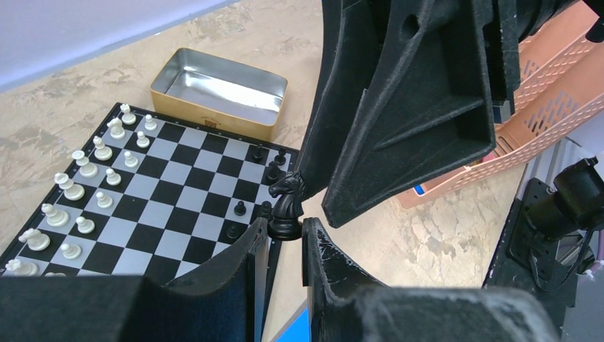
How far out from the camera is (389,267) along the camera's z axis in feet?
1.389

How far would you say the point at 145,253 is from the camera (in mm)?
346

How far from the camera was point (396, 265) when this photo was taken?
16.83 inches

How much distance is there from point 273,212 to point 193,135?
350 mm

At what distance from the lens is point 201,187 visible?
15.99 inches

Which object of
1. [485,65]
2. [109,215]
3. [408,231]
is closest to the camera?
[485,65]

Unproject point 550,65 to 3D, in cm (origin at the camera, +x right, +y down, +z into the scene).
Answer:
(38.3, -17.0, 47.6)

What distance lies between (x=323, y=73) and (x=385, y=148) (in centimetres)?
5.6

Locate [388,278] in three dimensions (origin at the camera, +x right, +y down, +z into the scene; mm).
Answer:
(111, 142, 413)

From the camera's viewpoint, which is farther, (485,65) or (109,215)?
(109,215)

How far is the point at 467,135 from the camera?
0.137 metres

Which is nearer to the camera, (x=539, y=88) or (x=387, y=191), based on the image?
(x=387, y=191)

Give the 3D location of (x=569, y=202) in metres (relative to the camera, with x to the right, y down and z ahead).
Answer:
(0.378, 0.041, 0.435)

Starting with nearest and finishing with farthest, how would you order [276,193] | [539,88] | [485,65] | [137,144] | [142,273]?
[485,65] → [276,193] → [142,273] → [137,144] → [539,88]

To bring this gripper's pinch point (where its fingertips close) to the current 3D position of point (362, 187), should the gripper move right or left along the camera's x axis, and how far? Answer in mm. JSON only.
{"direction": "right", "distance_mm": 31}

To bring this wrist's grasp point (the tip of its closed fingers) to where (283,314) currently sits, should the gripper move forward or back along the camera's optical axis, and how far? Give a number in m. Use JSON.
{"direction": "forward", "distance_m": 0.212}

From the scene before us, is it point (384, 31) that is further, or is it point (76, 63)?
point (76, 63)

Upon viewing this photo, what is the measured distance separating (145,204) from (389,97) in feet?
1.158

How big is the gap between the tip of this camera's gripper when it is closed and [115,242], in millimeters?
292

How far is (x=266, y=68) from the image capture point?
0.586 metres

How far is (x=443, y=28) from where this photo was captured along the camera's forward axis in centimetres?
12.0

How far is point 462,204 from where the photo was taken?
0.513 m

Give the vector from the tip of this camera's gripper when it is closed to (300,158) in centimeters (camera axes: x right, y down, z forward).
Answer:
(0.5, -3.3, 0.7)

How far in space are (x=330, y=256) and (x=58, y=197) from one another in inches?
15.69

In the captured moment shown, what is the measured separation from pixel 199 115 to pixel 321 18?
1.456ft

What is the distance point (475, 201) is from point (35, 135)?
675mm

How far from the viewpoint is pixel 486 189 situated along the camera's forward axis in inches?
21.45
